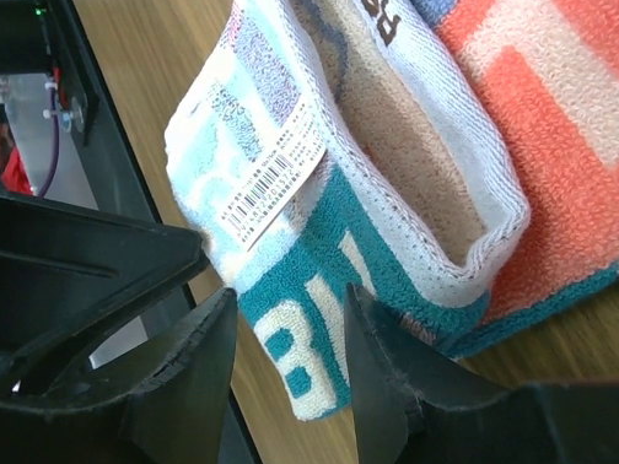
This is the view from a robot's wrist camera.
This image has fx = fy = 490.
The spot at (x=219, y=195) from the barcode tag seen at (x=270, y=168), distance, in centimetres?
2.7 centimetres
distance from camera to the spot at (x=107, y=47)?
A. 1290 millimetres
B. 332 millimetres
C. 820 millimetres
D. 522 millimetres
B.
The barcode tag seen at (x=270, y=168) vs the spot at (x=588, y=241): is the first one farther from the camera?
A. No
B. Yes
B.
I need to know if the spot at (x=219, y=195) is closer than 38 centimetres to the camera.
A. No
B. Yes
B.
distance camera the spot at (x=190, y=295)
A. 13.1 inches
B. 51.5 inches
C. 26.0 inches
A.
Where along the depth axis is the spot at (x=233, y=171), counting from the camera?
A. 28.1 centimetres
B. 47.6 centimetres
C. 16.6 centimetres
C.
